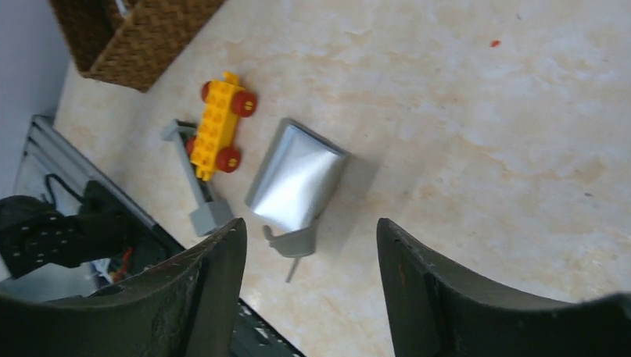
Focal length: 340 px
Prompt: camera distance: point (590, 20) less than point (86, 16)?
Response: Yes.

Prompt: How much distance separates the camera from point (54, 140) in mm? Digits only.
Response: 573

Prompt: What's the distance to point (195, 142) from the camera position in mm? Digits only.
Response: 379

